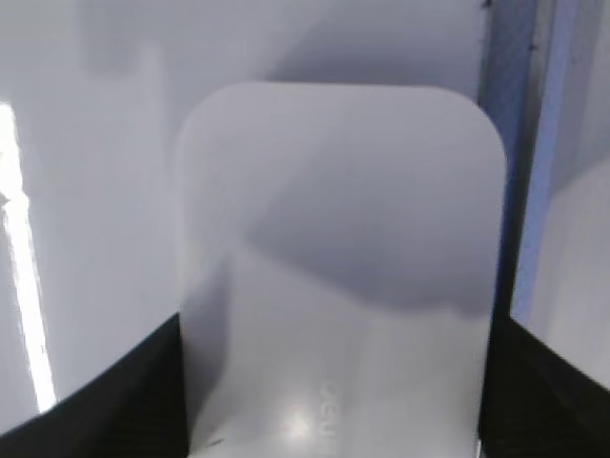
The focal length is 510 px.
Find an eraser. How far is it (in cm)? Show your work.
Pixel: (337, 241)
Opposite edges: (184, 293), (493, 293)
Apparent size = 493 - 184 = 309 px
Real size ≈ 6.0 cm
Distance from the camera = focal length × real size / apparent size = 510 × 6.0 / 309 = 9.9 cm
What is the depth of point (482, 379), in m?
0.107
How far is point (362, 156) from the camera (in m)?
0.095
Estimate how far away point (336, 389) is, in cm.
10.5
